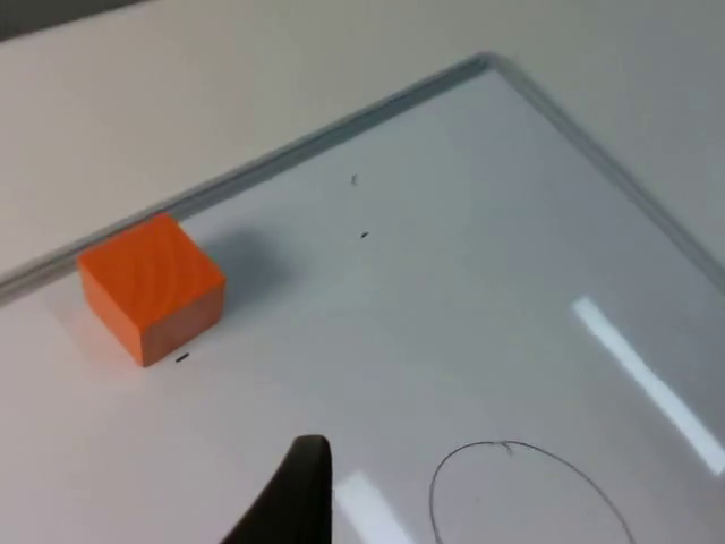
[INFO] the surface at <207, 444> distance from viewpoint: 35.3 centimetres
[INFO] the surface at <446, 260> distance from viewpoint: 45.3 centimetres
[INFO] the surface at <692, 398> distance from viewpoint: 45.0 centimetres
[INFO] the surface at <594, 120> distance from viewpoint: 57.5 centimetres
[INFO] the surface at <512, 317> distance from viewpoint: 44.3 centimetres
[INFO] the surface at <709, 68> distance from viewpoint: 65.7 centimetres
